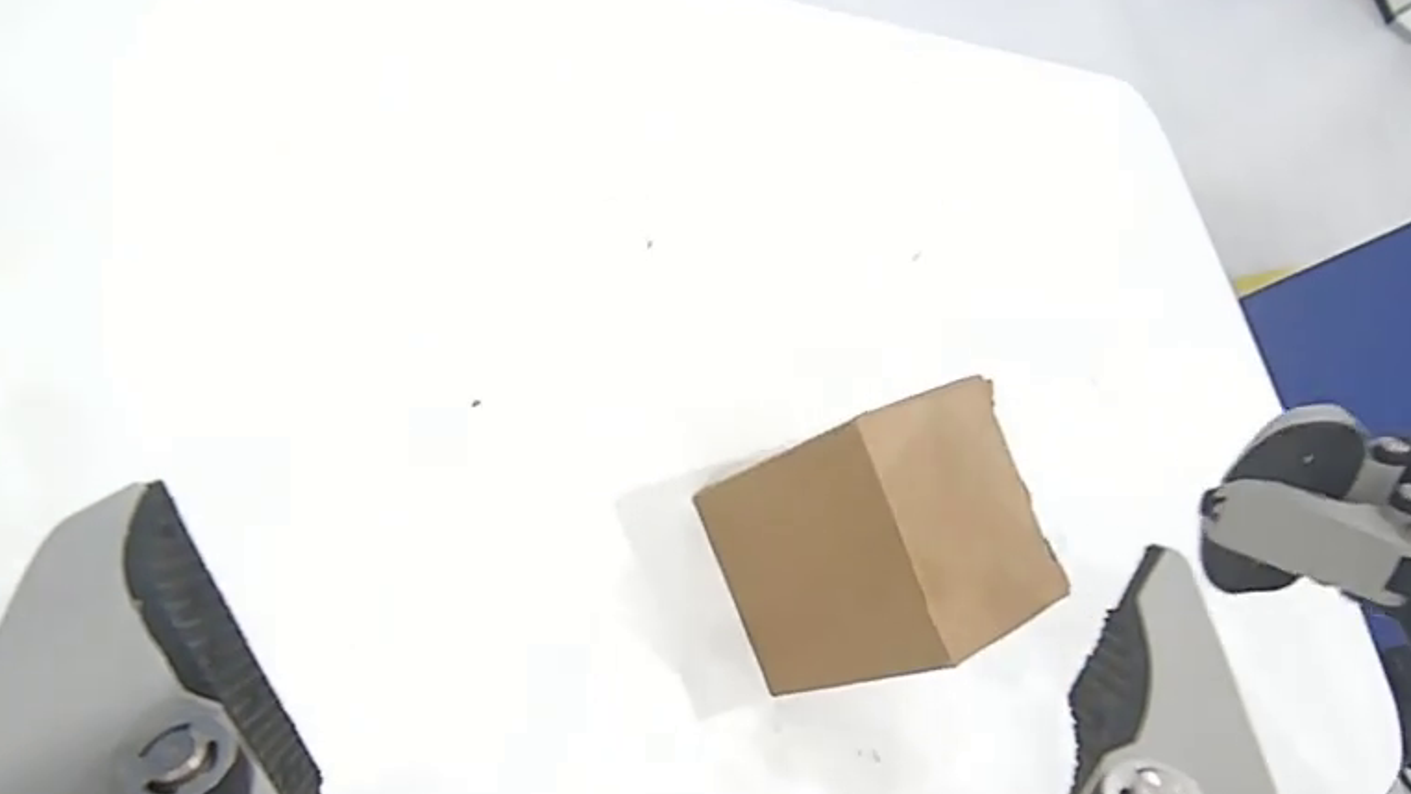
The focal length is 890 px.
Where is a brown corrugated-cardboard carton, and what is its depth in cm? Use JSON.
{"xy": [890, 546], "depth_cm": 27.1}
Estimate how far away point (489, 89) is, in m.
0.322
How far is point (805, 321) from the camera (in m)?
0.393
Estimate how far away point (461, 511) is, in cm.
27.2
